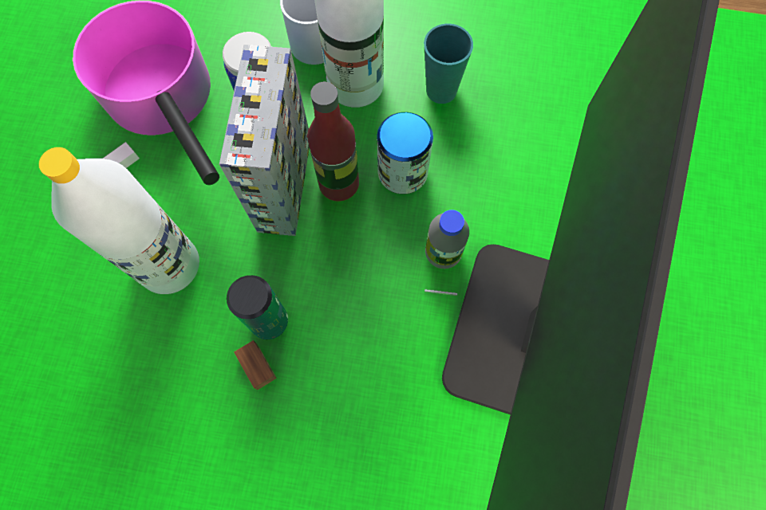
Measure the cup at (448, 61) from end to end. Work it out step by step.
True span ≈ 11.3 cm
Edges: (448, 24), (448, 101)
Span in pixels = 101 − 24 = 77 px
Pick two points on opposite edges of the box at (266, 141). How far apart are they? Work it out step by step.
True span ≈ 23.8 cm
Edges: (253, 225), (281, 48)
Span in pixels = √((281 − 253)² + (225 − 48)²) = 179 px
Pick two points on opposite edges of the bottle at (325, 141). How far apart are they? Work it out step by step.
True span ≈ 5.7 cm
Edges: (308, 143), (354, 139)
Span in pixels = √((354 − 308)² + (143 − 139)²) = 46 px
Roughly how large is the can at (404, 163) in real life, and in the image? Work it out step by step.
True span ≈ 11.9 cm
Edges: (404, 111), (404, 193)
Span in pixels = 193 − 111 = 82 px
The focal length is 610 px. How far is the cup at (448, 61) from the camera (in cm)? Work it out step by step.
Distance = focal length × true span / span in pixels = 610 × 11.3 / 77 = 89.5 cm
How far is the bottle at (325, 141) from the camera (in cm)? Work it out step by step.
Distance = focal length × true span / span in pixels = 610 × 5.7 / 46 = 75.6 cm
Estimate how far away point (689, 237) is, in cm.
87.4
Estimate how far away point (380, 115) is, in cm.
93.9
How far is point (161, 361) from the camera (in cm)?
82.0
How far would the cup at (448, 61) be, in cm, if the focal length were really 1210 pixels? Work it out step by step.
Distance = focal length × true span / span in pixels = 1210 × 11.3 / 77 = 177.6 cm
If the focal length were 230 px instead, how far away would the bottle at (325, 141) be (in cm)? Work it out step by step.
Distance = focal length × true span / span in pixels = 230 × 5.7 / 46 = 28.5 cm
